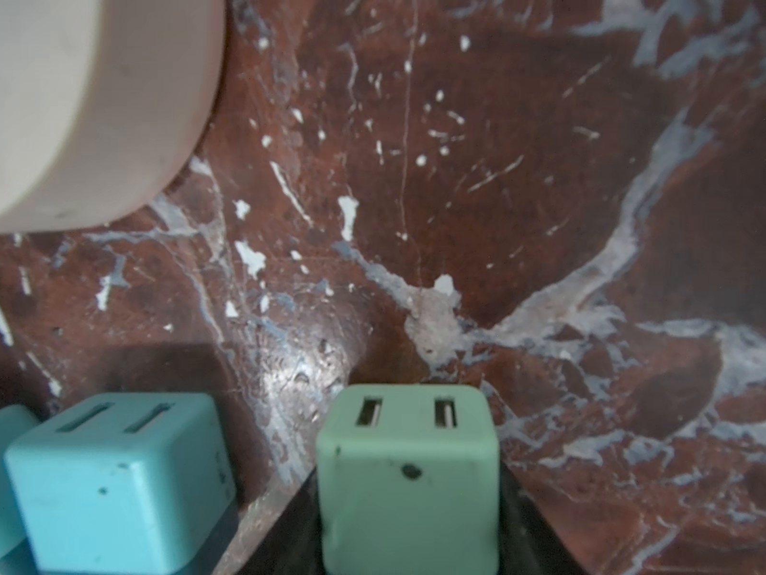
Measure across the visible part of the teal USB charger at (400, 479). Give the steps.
Real span ≈ 3.8 cm
Edges: (317, 479), (498, 479)
Span in pixels = 498 − 317 = 181 px
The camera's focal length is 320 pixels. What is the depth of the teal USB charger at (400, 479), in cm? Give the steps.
Depth = focal length × real span / span in pixels = 320 × 3.8 / 181 = 6.7 cm
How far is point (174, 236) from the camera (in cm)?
8.5
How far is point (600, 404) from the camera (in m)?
0.088
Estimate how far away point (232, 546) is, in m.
0.112
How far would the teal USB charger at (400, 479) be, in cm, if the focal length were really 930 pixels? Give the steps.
Depth = focal length × real span / span in pixels = 930 × 3.8 / 181 = 19.5 cm
